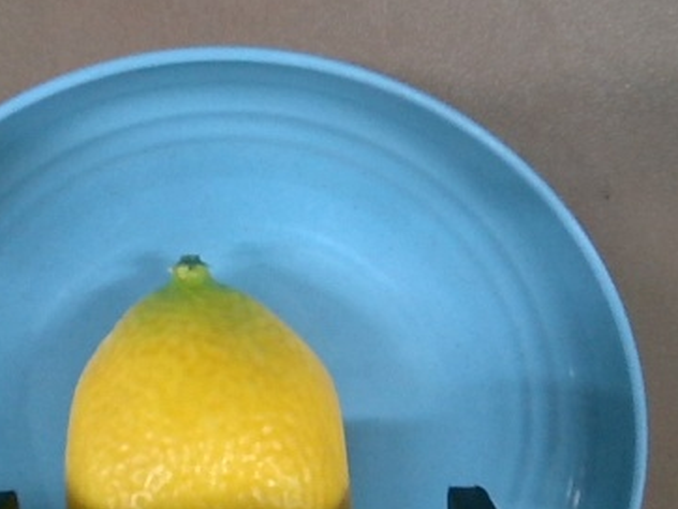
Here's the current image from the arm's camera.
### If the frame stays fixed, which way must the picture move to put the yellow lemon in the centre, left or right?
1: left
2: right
2

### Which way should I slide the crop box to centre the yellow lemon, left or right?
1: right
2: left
2

